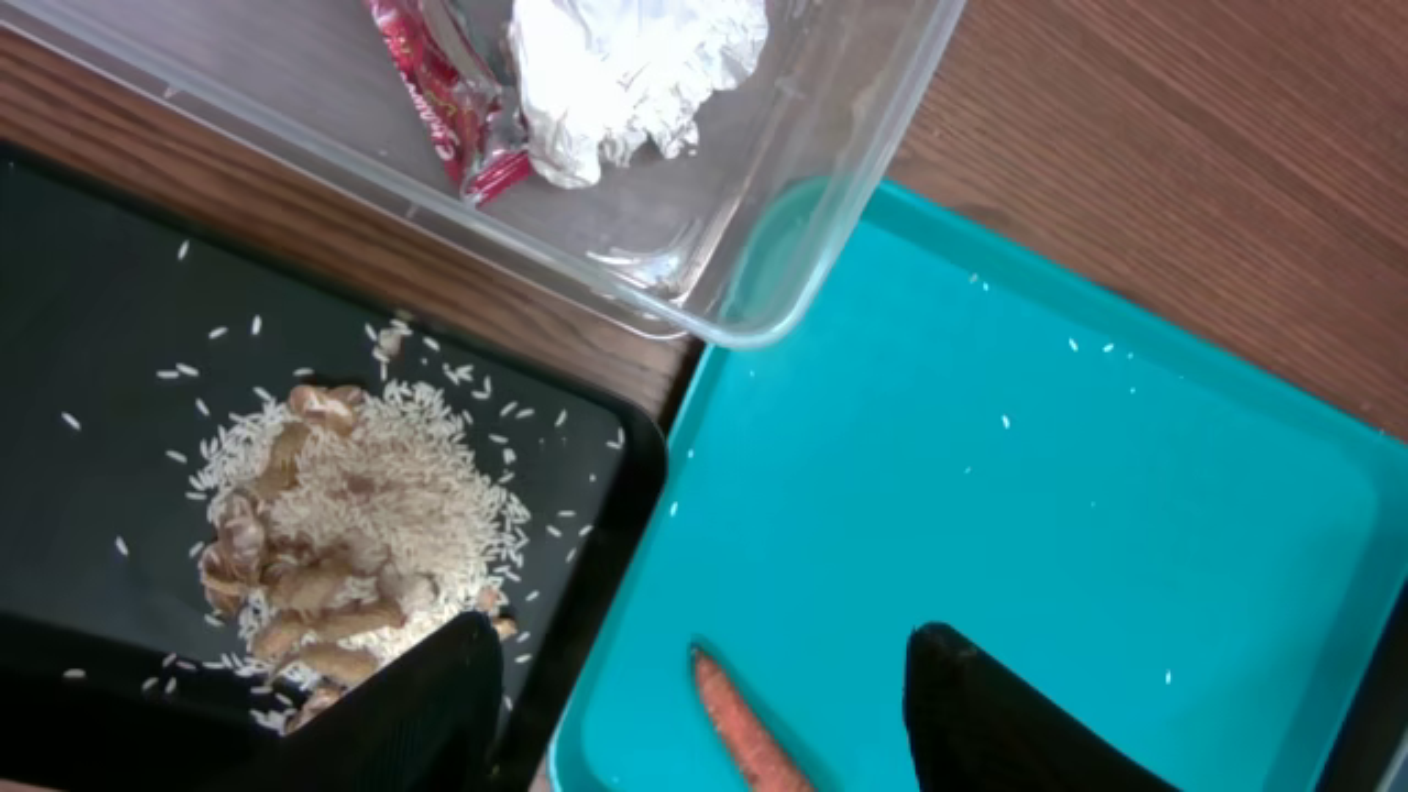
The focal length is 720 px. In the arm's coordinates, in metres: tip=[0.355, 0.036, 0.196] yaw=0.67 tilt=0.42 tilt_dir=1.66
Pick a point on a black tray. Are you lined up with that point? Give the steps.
Black tray: at (89, 309)
Going straight down, the gripper lands at: (585, 430)
Error right in the image ≈ -0.168 m
Error up in the image ≈ 0.047 m
Image right, in the arm's axes = (cos(yaw), sin(yaw)) = (cos(0.67), sin(0.67)) = (0.784, 0.621)
Image up, in the arm's axes = (-sin(yaw), cos(yaw)) = (-0.621, 0.784)
Move = error right × image right + error up × image up = -0.168 × (0.784, 0.621) + 0.047 × (-0.621, 0.784) = (-0.161, -0.067) m
New position = tip + move = (0.355, 0.036) + (-0.161, -0.067) = (0.194, -0.031) m
Length of the move = √((-0.161)² + (-0.067)²) = 0.174 m
Lined up (within 0.02 m)? 0.174 ≥ 0.02, so no
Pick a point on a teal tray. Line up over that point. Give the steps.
Teal tray: at (1057, 485)
Going straight down, the gripper lands at: (585, 430)
Error right in the image ≈ 0.222 m
Error up in the image ≈ -0.032 m
Image right, in the arm's axes = (cos(yaw), sin(yaw)) = (cos(0.67), sin(0.67)) = (0.784, 0.621)
Image up, in the arm's axes = (-sin(yaw), cos(yaw)) = (-0.621, 0.784)
Move = error right × image right + error up × image up = 0.222 × (0.784, 0.621) + (-0.032) × (-0.621, 0.784) = (0.194, 0.113) m
New position = tip + move = (0.355, 0.036) + (0.194, 0.113) = (0.549, 0.149) m
Length of the move = √(0.194² + 0.113²) = 0.225 m
Already lined up (within 0.02 m)? 0.225 ≥ 0.02, so no
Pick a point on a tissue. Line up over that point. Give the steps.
Tissue: at (630, 78)
Going straight down, the gripper lands at: (585, 430)
Error right in the image ≈ 0.012 m
Error up in the image ≈ 0.127 m
Image right, in the arm's axes = (cos(yaw), sin(yaw)) = (cos(0.67), sin(0.67)) = (0.784, 0.621)
Image up, in the arm's axes = (-sin(yaw), cos(yaw)) = (-0.621, 0.784)
Move = error right × image right + error up × image up = 0.012 × (0.784, 0.621) + 0.127 × (-0.621, 0.784) = (-0.069, 0.107) m
New position = tip + move = (0.355, 0.036) + (-0.069, 0.107) = (0.286, 0.143) m
Length of the move = √((-0.069)² + 0.107²) = 0.127 m
Already lined up (within 0.02 m)? 0.127 ≥ 0.02, so no
